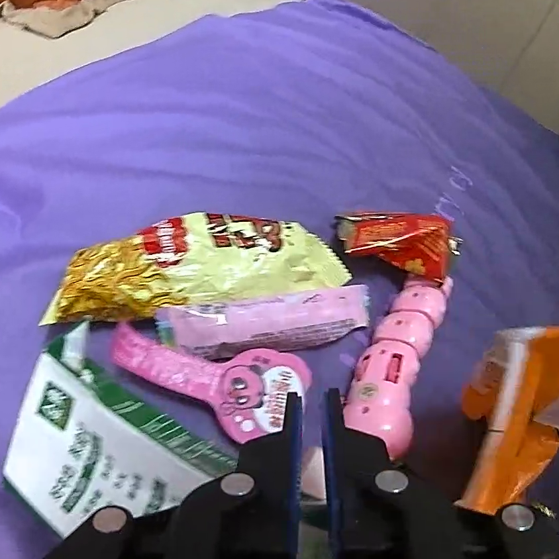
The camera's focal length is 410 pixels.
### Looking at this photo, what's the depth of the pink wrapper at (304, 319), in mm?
205 millimetres

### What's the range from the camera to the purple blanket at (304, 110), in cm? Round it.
36 centimetres

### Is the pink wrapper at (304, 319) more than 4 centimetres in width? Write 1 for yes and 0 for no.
0

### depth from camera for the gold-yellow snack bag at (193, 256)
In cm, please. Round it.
19 centimetres

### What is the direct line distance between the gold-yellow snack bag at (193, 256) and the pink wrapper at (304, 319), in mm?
63 millimetres

